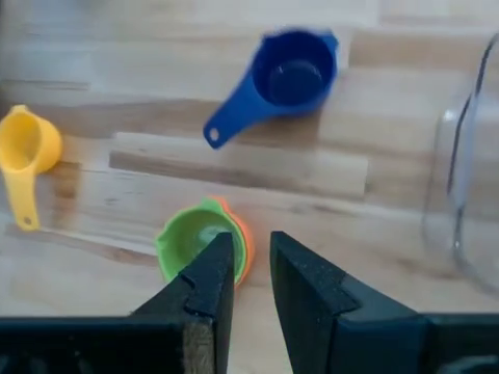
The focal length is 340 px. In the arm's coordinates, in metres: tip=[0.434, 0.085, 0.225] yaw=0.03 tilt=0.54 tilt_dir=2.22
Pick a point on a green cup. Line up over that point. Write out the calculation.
Green cup: pixel (193, 241)
Spot straight below the gripper: (312, 224)
Gap right in the picture ≈ -0.112 m
Gap up in the picture ≈ -0.018 m
Picture right, in the arm's axes = (cos(yaw), sin(yaw)) = (cos(0.03), sin(0.03)) = (1.000, 0.030)
Picture up, in the arm's axes = (-sin(yaw), cos(yaw)) = (-0.030, 1.000)
Move = gap right · picture right + gap up · picture up = -0.112 · (1.000, 0.030) + (-0.018) · (-0.030, 1.000) = (-0.111, -0.021) m
New position = tip + move = (0.434, 0.085) + (-0.111, -0.021) = (0.323, 0.064) m
Length of the move = √((-0.111)² + (-0.021)²) = 0.113 m
Lined up before moving (within 0.02 m)? 0.113 ≥ 0.02, so no
